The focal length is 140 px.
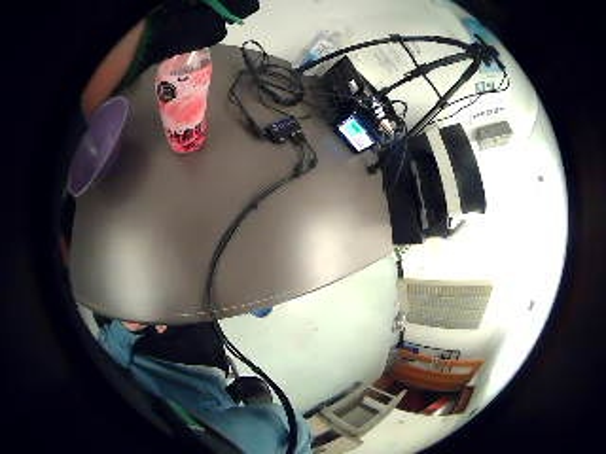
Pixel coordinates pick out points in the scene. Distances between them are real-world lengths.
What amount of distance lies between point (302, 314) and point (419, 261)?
5.329ft

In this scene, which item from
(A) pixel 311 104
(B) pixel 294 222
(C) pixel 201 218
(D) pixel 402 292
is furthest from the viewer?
(D) pixel 402 292

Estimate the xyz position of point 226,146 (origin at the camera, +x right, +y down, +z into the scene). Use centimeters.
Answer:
(-15.0, -13.4, 22.4)

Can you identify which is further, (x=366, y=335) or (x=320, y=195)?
(x=366, y=335)

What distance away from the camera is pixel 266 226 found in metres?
0.248

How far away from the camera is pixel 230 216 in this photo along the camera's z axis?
0.708 feet

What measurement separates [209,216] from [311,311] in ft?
3.935

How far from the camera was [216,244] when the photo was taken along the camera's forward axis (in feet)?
0.650

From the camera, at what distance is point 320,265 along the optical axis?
0.979ft

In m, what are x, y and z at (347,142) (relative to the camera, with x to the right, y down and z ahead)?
(0.128, -0.244, 0.416)

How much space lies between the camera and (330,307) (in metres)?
1.188

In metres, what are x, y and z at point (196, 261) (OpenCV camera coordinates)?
(-0.169, 0.066, 0.175)

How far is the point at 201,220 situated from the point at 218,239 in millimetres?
40

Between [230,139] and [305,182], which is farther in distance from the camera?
[305,182]

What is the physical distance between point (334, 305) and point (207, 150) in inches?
56.95

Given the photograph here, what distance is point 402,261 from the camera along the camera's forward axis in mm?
1774

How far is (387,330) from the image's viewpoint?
1.646 metres

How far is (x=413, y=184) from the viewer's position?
628 millimetres

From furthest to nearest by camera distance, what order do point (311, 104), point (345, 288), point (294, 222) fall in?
point (345, 288)
point (311, 104)
point (294, 222)

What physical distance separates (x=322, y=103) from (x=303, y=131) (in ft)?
0.594

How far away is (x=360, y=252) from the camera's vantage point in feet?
1.234

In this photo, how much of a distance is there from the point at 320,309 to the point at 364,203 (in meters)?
1.110
